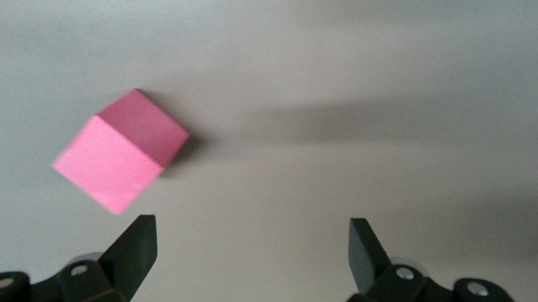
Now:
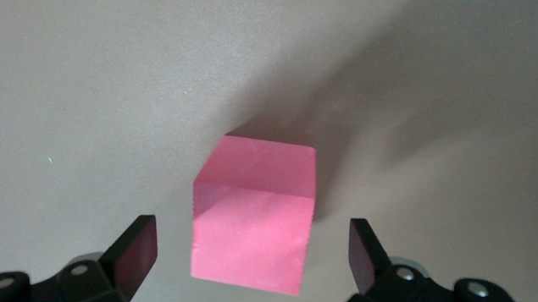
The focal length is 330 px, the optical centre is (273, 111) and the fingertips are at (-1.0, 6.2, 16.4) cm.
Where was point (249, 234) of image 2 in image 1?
[109, 163]
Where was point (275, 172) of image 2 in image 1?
[151, 137]
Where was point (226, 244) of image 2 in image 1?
[91, 161]
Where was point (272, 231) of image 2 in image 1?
[124, 169]
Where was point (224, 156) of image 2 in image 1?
[125, 106]
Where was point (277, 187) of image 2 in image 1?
[144, 147]
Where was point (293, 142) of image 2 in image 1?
[177, 122]
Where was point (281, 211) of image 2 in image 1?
[138, 161]
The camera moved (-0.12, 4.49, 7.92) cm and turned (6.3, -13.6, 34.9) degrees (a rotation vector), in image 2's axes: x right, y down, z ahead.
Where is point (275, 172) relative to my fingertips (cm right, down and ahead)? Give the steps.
Match in image 1: (151, 137)
Lens distortion: small
Without the rotation = (151, 137) rotated by (-6.3, 13.6, -34.9) degrees = (274, 211)
Shift in y = 211 - 172 = 39 px
Pixels from centre = 211 - 111 = 100 px
Depth = (focal length × move down - pixels from centre × move ahead) / shift = (330 × 4.49 - 100 × 7.92) / 39 = (1481.7 - 792) / 39 = 689.7 / 39 = 17.7 cm
Right of the camera = (x - centre x) × depth / focal length = (275 - 273) × 17.7 / 330 = 0.1 cm
Down from the camera = (y - centre y) × depth / focal length = (172 - 111) × 17.7 / 330 = 3.3 cm
From the fingertips = (right, down, depth) - fingertips = (0.1, 3.3, 17.7) - (-1.0, 6.2, 16.4) = (1.1, -2.9, 1.3) cm
Between the fingers? no
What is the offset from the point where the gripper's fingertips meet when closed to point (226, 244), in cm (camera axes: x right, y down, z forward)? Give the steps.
Match in image 1: (91, 161)
Lens distortion: small, but the shift is too small to rely on once the turn is undone
Depth ≈ 16.5 cm
Right of the camera = (x - centre x) × depth / focal length = (226 - 273) × 16.5 / 330 = -2.4 cm
Down from the camera = (y - centre y) × depth / focal length = (244 - 111) × 16.5 / 330 = 6.7 cm
From the fingertips = (right, down, depth) - fingertips = (-2.4, 6.7, 16.5) - (-1.0, 6.2, 16.4) = (-1.4, 0.5, 0.1) cm
Between the fingers? yes
